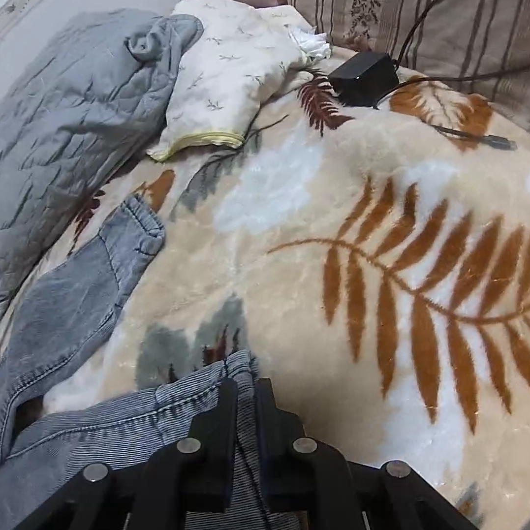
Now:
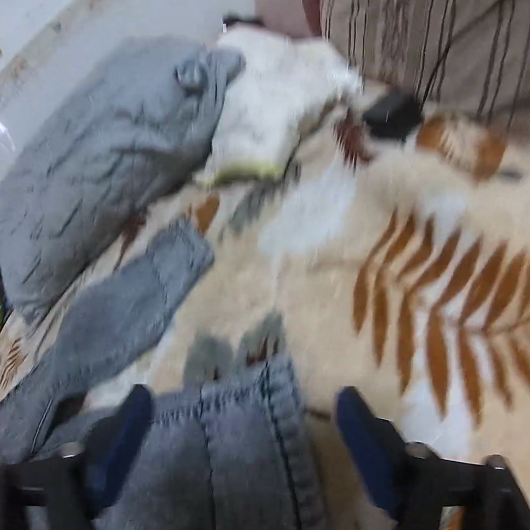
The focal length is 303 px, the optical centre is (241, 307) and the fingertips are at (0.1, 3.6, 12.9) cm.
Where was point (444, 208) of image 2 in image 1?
[427, 176]
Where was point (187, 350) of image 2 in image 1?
[139, 345]
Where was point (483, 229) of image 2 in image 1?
[474, 201]
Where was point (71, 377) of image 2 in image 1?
[25, 379]
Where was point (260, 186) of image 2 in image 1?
[217, 157]
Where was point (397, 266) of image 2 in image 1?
[373, 243]
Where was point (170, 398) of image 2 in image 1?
[125, 401]
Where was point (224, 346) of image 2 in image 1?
[178, 340]
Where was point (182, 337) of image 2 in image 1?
[134, 330]
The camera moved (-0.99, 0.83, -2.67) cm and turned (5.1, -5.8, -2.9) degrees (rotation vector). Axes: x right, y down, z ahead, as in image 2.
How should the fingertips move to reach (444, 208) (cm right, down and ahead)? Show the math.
Same point in image 1: (427, 176)
Lens distortion: too large to triangulate
Depth by eye ≈ 15.8 cm
Right of the camera ≈ 13.3 cm
Down from the camera ≈ -6.5 cm
From the fingertips = (right, down, depth) - fingertips = (13.3, -6.5, 15.8) - (0.1, 3.6, 12.9) = (13.2, -10.1, 2.9) cm
Would closing now pinch that exact spot? no
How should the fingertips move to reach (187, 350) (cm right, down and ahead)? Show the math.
Same point in image 1: (139, 345)
Lens distortion: too large to triangulate
Depth by eye ≈ 21.7 cm
Right of the camera = (x - centre x) * depth / focal length = (187 - 241) * 21.7 / 303 = -3.9 cm
Down from the camera = (y - centre y) * depth / focal length = (350 - 307) * 21.7 / 303 = 3.1 cm
From the fingertips = (right, down, depth) - fingertips = (-3.9, 3.1, 21.7) - (0.1, 3.6, 12.9) = (-4.0, -0.5, 8.8) cm
Would closing now pinch that exact spot? no
